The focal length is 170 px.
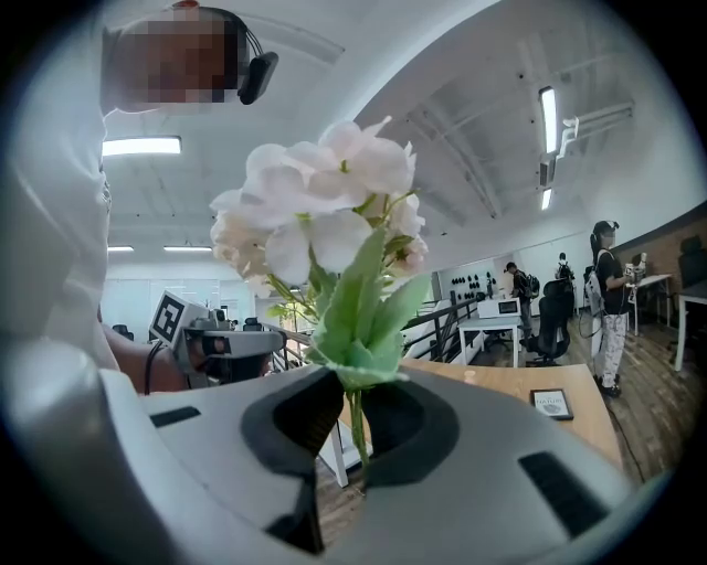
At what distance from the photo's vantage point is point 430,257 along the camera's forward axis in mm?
6467

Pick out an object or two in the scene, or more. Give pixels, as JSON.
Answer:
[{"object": "thin green stems", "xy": [357, 425]}, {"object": "blooms", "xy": [322, 220]}]

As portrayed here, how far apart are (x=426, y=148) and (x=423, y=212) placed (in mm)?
2370

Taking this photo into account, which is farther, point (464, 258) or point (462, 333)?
point (464, 258)

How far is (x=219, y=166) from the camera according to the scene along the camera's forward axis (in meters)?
1.976

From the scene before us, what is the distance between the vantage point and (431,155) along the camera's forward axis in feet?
7.521

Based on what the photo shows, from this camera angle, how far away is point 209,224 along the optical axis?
3432 millimetres

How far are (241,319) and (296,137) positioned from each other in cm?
474.4

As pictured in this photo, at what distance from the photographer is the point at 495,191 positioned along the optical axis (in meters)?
3.040

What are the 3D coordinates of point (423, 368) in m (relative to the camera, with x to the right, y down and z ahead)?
(0.474, 0.584, 0.995)

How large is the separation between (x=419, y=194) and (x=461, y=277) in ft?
15.375

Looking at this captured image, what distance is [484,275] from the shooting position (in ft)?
18.597

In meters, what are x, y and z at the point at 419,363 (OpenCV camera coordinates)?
(0.475, 0.593, 1.078)

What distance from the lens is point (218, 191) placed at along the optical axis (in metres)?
2.505

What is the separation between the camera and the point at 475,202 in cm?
372.8

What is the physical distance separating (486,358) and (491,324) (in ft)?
3.448

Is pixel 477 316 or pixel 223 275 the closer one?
pixel 477 316

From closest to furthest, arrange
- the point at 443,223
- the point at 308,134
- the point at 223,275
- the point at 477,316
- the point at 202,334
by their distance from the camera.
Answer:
the point at 202,334
the point at 308,134
the point at 477,316
the point at 223,275
the point at 443,223
